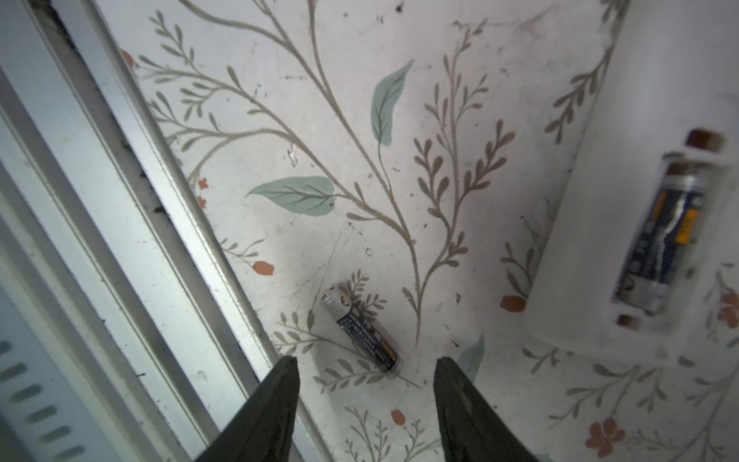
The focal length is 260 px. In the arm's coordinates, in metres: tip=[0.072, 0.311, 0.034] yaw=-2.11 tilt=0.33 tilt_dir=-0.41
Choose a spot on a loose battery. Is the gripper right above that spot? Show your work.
Loose battery: at (361, 332)
Going straight down, the gripper lands at: (365, 346)
Offset right in the image ≈ -0.001 m
Offset up in the image ≈ 0.006 m
Image right, in the arm's axes = (cos(yaw), sin(yaw)) = (cos(-2.11), sin(-2.11)) = (-0.513, -0.858)
Image up, in the arm's axes = (-sin(yaw), cos(yaw)) = (0.858, -0.513)
Move = offset right × image right + offset up × image up = -0.001 × (-0.513, -0.858) + 0.006 × (0.858, -0.513) = (0.006, -0.002) m
Target = tip + move = (0.072, 0.311) + (0.006, -0.002) = (0.078, 0.309) m
Length of the move = √(0.006² + (-0.002)²) = 0.006 m
Lined up (within 0.02 m)? 0.006 < 0.02, so yes
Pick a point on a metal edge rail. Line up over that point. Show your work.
Metal edge rail: at (139, 200)
Going straight down, the gripper lands at: (365, 346)
Offset right in the image ≈ -0.090 m
Offset up in the image ≈ 0.058 m
Image right, in the arm's axes = (cos(yaw), sin(yaw)) = (cos(-2.11), sin(-2.11)) = (-0.513, -0.858)
Image up, in the arm's axes = (-sin(yaw), cos(yaw)) = (0.858, -0.513)
Move = offset right × image right + offset up × image up = -0.090 × (-0.513, -0.858) + 0.058 × (0.858, -0.513) = (0.096, 0.047) m
Target = tip + move = (0.072, 0.311) + (0.096, 0.047) = (0.168, 0.358) m
Length of the move = √(0.096² + 0.047²) = 0.107 m
Lined up already (within 0.02 m)? 0.107 ≥ 0.02, so no
